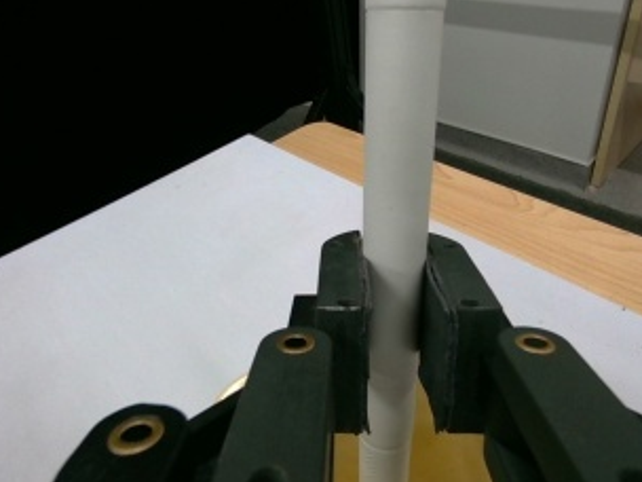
**Question:** What's the depth to the spot at pixel (136, 379)?
**Answer:** 28.6 cm

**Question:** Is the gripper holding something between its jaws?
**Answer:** Yes, the gripper has something clamped between its two jaws.

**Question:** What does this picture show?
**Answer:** It shows a black robotic gripper holding a white tube upright above a wooden table covered with a white sheet.

**Question:** How far away from the viewer does the white stick located at (400, 178) sit?
**Answer:** 8.3 cm

**Question:** Give the range difference of the spot at pixel (189, 269) relative to the spot at pixel (267, 383).
**Answer:** 29.8 cm

**Question:** Can you tell how far the spot at pixel (505, 432) is from the camera?
**Answer:** 6.7 cm

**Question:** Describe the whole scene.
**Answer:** A black gripper with brass-coloured rings at its joints holds an upright white tube over a table. The table has a wooden top mostly covered by a white sheet, and something yellow is partly visible below the gripper. Behind it are a dark area on the left and a pale panel above a grey floor on the right.

